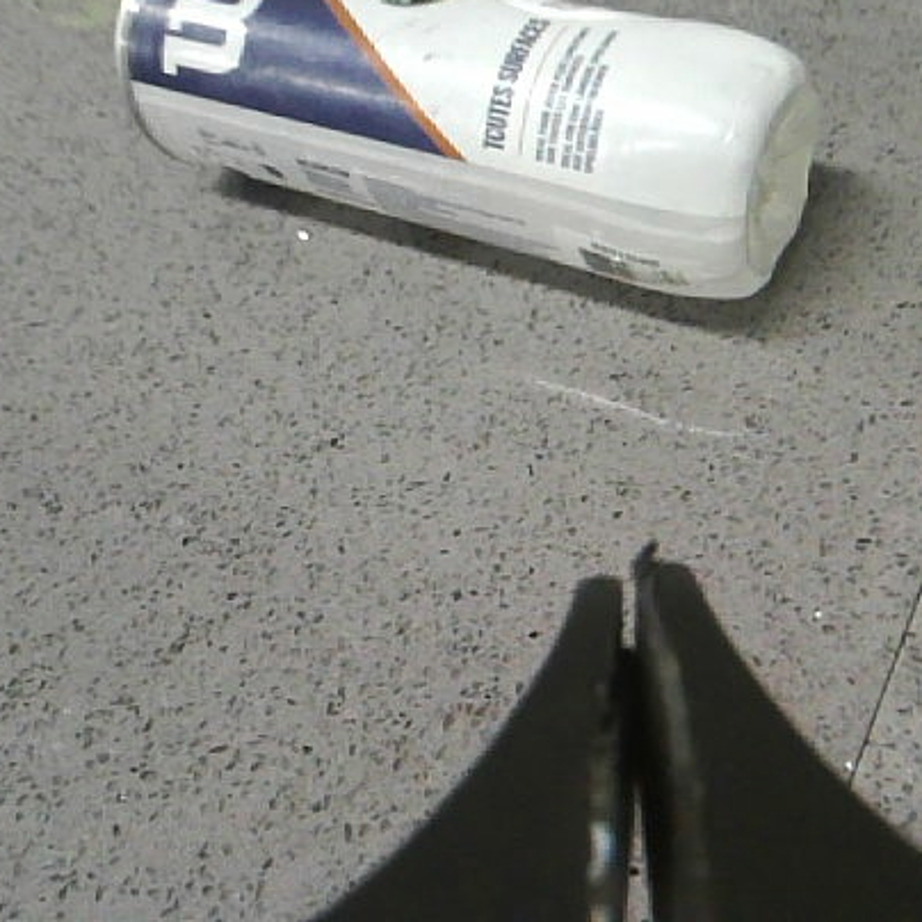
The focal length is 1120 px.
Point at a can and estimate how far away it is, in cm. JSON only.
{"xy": [615, 144], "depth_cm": 28.7}
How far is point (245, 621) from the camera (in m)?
0.29
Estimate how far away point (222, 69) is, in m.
0.34
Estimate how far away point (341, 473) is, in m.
0.31
